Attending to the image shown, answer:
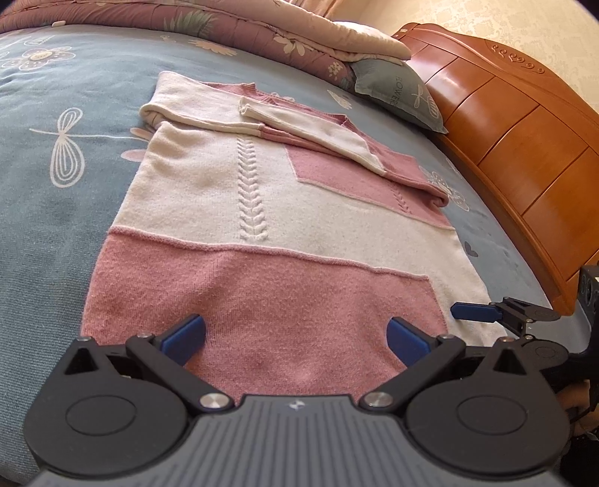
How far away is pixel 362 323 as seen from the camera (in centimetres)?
19.8

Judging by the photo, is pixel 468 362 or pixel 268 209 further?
pixel 268 209

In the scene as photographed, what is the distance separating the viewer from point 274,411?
5.8 cm

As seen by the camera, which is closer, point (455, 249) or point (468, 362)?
point (468, 362)

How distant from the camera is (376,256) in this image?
10.39 inches

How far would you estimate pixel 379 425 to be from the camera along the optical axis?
0.05 meters

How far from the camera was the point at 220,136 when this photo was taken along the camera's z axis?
284mm

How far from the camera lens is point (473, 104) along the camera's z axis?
2.795 feet

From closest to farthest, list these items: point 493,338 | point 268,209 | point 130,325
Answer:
point 130,325
point 268,209
point 493,338

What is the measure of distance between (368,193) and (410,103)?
781 mm

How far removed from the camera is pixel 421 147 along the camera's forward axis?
792mm

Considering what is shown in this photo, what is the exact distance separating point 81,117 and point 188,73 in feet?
0.85

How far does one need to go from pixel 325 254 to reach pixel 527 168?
0.90 m

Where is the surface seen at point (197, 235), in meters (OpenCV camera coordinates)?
(-0.068, -0.013, 0.185)

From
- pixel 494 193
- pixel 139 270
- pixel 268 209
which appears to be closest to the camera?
pixel 139 270

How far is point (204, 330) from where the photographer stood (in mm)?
141

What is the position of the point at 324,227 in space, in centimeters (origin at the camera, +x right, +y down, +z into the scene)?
(2.5, -2.3, 24.9)

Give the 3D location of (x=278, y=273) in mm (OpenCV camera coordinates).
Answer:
(-12, 14, 193)

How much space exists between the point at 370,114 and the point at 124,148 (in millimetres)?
731

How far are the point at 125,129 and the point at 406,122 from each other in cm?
107.3

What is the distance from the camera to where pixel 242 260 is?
0.18 meters

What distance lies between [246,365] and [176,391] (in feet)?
0.28

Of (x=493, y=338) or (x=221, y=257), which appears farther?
(x=493, y=338)
